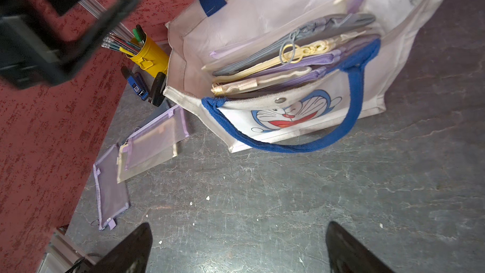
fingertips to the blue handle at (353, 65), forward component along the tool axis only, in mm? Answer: About 106 mm.
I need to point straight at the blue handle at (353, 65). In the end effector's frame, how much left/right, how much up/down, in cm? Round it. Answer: It's 10 cm right and 7 cm up in the gripper's frame.
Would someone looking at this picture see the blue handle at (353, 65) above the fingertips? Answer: Yes.
